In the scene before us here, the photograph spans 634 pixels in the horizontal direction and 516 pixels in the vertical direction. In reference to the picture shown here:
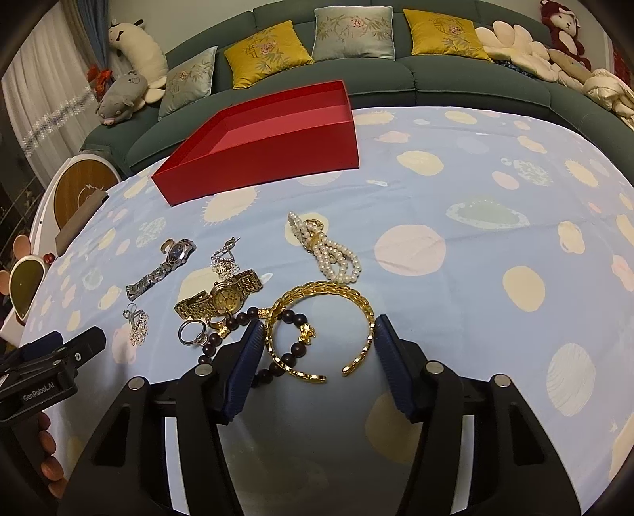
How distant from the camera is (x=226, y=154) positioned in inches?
8.49

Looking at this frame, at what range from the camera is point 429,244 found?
151 mm

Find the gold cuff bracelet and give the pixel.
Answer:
(321,330)

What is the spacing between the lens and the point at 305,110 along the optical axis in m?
0.383

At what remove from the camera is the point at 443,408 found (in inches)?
2.09

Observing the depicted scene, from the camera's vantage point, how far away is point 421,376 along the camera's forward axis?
0.232 feet

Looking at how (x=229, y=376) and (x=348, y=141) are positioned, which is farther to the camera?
(x=348, y=141)

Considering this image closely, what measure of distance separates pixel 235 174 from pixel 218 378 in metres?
0.214

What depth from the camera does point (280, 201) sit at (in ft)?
0.710

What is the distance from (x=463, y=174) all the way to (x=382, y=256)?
0.416 ft

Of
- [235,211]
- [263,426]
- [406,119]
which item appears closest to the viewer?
[263,426]

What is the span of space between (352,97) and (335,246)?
2.616 ft

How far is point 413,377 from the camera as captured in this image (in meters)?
0.071

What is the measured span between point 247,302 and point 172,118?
1.272m

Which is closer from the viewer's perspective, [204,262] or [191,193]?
[204,262]

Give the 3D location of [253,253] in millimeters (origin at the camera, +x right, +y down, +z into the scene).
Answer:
(-48, -3, 182)

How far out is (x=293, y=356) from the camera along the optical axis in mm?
123

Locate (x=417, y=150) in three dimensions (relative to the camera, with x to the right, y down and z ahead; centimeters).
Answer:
(10.7, -11.4, 22.8)
